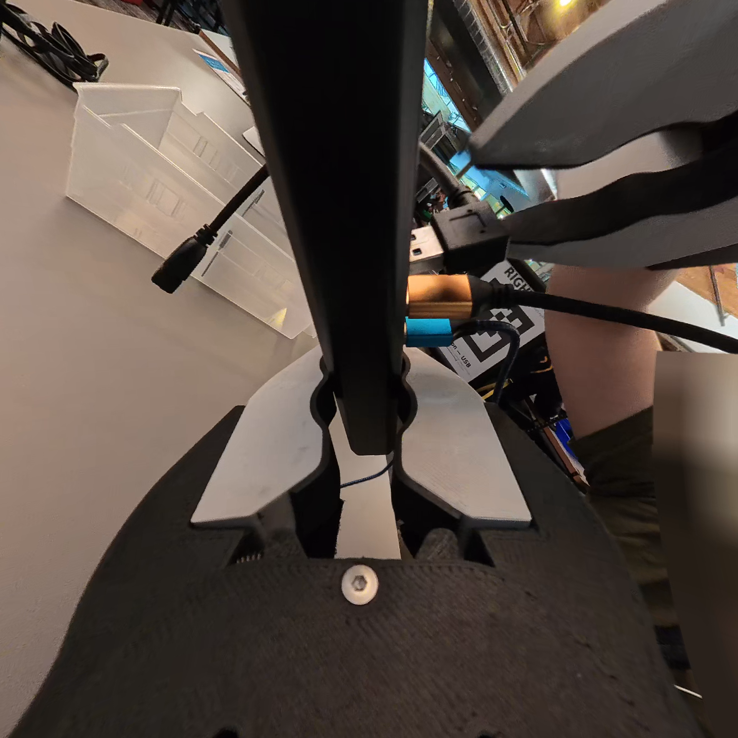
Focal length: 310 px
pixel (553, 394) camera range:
1918mm
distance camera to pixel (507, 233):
89mm
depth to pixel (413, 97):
41mm
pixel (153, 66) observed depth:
714mm
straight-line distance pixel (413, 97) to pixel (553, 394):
2204mm
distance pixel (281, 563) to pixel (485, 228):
96mm
